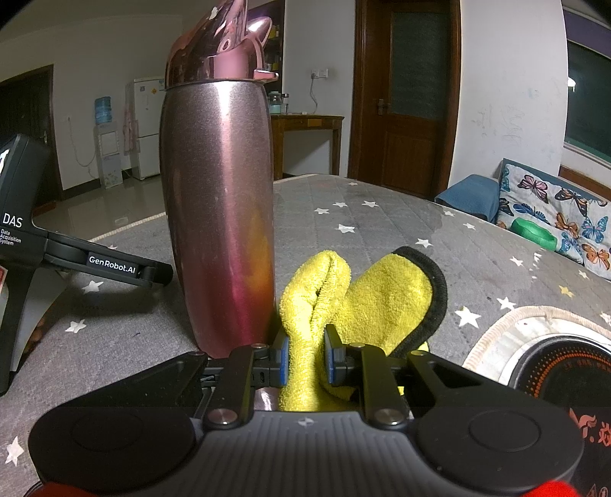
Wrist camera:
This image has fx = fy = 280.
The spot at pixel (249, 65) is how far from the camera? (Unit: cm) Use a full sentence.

The distance from the camera to the spot at pixel (249, 65) is 9.9 centimetres.

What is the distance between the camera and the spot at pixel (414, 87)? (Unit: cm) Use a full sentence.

The distance between the lens and the spot at pixel (414, 87) is 190.7 centimetres.

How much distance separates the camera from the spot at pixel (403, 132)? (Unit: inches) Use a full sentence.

The spot at pixel (403, 132) is at a depth of 84.5 inches.

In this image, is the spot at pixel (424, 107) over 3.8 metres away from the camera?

no

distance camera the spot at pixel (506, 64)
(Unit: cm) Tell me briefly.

The depth of the spot at pixel (506, 64) is 115.4 centimetres.

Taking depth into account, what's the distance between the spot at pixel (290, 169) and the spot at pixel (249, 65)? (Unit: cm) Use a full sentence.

The spot at pixel (290, 169) and the spot at pixel (249, 65) sit about 290.6 centimetres from each other.

